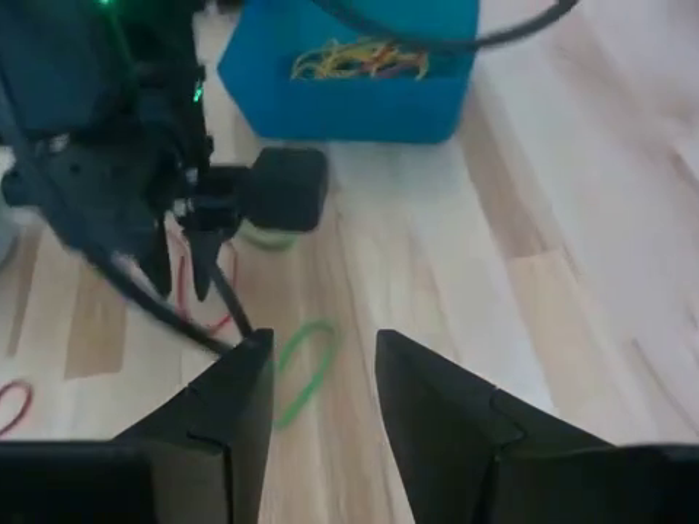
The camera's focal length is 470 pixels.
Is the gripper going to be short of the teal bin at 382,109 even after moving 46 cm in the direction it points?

Nope.

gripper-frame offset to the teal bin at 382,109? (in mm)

Shift 60 mm to the right, 41 mm up and 261 mm forward.

